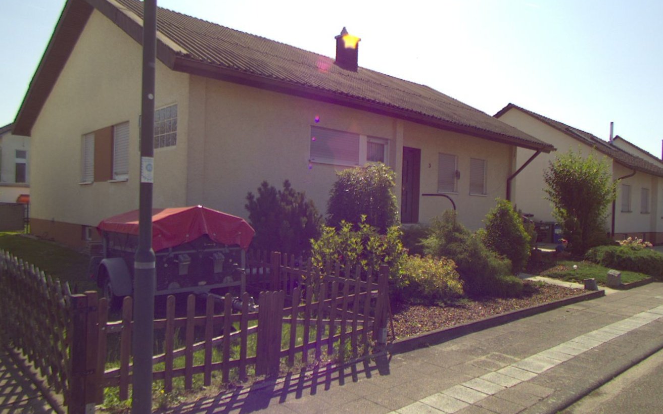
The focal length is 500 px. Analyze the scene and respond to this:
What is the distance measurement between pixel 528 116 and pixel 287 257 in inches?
944

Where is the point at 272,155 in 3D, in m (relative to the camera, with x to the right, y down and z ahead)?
(-1.22, -1.02, 10.26)

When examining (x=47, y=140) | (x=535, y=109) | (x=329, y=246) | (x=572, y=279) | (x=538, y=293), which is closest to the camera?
(x=329, y=246)

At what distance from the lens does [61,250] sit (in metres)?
11.7

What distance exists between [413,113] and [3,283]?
362 inches

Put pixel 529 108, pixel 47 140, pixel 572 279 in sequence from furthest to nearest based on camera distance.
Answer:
1. pixel 529 108
2. pixel 47 140
3. pixel 572 279

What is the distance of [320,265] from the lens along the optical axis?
6277 millimetres

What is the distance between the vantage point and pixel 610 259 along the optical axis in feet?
42.8

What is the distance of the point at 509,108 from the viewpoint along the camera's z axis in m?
28.5

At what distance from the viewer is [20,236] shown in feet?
52.2

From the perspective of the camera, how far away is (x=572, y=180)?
53.8 feet

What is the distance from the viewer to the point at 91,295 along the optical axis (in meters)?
6.62

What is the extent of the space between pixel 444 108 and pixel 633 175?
17.1m

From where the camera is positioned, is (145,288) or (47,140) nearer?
(145,288)

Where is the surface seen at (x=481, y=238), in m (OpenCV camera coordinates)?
(2.89, 0.58, 9.91)

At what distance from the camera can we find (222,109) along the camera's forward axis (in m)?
9.43

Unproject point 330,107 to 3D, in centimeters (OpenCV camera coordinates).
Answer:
(-3, -216, 1138)

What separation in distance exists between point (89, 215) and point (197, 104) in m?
5.60

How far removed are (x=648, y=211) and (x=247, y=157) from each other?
90.0 feet

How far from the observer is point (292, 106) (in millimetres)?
10606

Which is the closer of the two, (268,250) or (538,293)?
(268,250)

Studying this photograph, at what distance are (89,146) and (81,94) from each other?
1424mm
